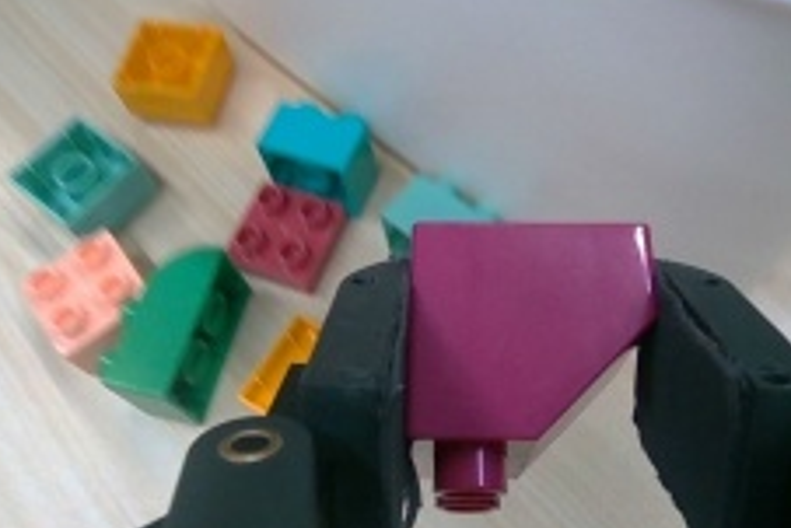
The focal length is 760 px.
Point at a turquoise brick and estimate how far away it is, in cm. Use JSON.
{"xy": [316, 148], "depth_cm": 24.2}
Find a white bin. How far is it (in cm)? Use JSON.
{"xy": [635, 33], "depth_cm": 13.2}
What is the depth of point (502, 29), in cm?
15.9
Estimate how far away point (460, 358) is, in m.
0.084
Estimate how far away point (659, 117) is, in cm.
14.8
